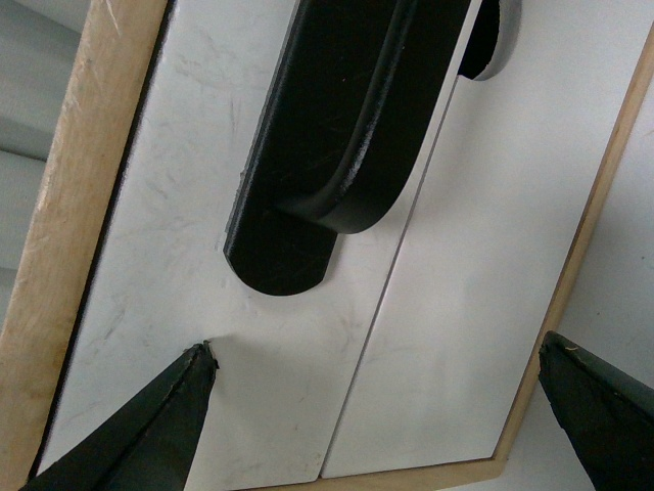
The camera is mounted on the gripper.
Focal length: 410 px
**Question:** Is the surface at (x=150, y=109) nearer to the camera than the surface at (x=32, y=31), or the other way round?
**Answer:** the surface at (x=150, y=109)

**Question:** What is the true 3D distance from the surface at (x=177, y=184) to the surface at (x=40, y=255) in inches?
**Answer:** 1.2 inches

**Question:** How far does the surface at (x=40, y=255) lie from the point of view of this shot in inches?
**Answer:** 3.1 inches

